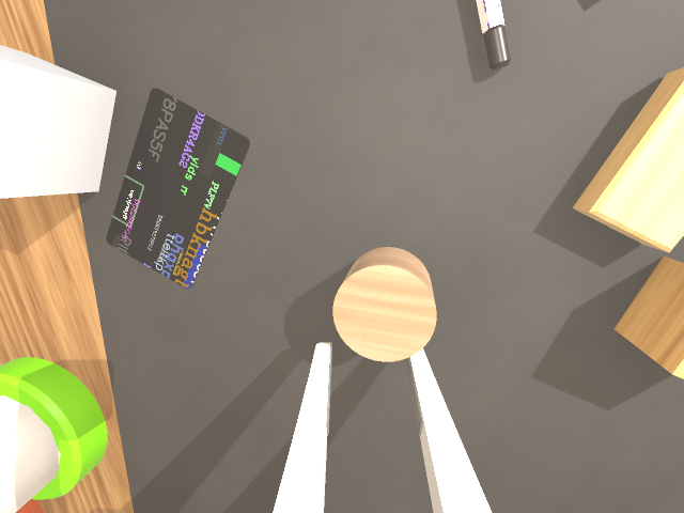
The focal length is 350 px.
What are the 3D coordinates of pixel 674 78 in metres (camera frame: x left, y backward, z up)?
(-0.116, -0.123, 0.062)

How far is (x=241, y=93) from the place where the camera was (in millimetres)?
161

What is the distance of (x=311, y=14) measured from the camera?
0.485ft

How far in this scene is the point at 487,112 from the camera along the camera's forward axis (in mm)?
144

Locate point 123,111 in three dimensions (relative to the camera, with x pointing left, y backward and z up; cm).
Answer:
(10.7, -17.3, 7.1)

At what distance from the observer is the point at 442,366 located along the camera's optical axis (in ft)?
0.571

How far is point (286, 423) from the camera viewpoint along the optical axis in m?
0.199

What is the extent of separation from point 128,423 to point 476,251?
229mm

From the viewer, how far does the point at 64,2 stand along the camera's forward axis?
0.543ft

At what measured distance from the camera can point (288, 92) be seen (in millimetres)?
157

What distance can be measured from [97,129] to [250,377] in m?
0.147

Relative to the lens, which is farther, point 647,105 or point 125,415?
point 125,415

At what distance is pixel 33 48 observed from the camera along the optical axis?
17.6 cm

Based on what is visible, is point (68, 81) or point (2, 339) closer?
point (68, 81)

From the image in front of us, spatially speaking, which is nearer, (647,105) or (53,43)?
(647,105)

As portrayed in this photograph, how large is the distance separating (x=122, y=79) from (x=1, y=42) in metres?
0.071

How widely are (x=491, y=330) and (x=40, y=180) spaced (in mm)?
212
